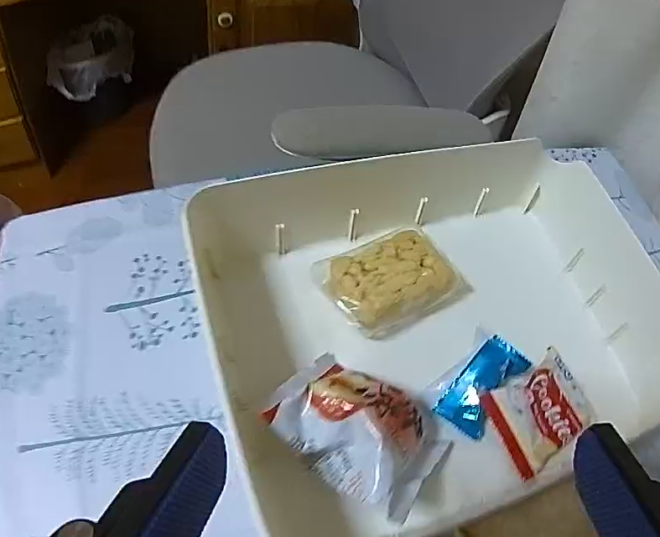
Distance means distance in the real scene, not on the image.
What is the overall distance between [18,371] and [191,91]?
60.1 centimetres

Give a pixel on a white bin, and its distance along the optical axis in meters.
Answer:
[658,303], 0.323 meters

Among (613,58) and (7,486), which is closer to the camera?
(7,486)

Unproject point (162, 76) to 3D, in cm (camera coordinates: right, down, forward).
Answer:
(-53.1, -59.2, 147.5)

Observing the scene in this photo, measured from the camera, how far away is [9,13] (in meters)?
0.906

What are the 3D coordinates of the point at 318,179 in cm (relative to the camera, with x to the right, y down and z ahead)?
(-0.9, -6.1, 35.3)

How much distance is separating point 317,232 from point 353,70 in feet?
1.834

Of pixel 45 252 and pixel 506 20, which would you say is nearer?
pixel 45 252

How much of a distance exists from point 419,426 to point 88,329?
0.819 ft

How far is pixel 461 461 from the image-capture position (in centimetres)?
32.2

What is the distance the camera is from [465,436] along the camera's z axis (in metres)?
0.332

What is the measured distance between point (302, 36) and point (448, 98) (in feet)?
1.867

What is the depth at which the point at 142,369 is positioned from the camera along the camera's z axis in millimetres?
346

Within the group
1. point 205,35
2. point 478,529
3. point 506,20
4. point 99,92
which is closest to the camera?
point 478,529

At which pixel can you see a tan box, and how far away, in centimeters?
[532, 534], 25.6 centimeters

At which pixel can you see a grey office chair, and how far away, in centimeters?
(397, 60), 84.0 centimeters

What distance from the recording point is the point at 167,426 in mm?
325

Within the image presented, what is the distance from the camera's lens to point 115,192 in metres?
1.255

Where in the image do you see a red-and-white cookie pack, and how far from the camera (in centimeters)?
[545, 416], 32.6 centimeters

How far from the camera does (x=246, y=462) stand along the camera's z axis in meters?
0.236

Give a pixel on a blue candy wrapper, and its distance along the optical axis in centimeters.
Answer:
(474, 387), 33.4 centimeters

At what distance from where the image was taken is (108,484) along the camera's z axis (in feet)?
0.980

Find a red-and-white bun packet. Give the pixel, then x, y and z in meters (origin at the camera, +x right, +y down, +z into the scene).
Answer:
(352, 426), at (0.011, 0.087, 0.277)
